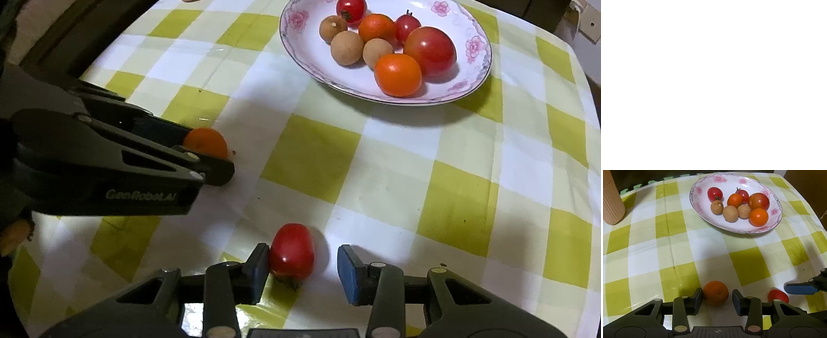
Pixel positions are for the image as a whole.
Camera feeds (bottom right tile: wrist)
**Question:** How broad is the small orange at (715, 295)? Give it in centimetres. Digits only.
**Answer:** 3.1

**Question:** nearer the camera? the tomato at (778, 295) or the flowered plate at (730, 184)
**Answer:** tomato

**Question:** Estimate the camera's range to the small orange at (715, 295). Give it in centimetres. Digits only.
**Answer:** 14.3

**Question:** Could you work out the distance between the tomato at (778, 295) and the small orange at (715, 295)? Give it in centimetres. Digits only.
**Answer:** 9.1

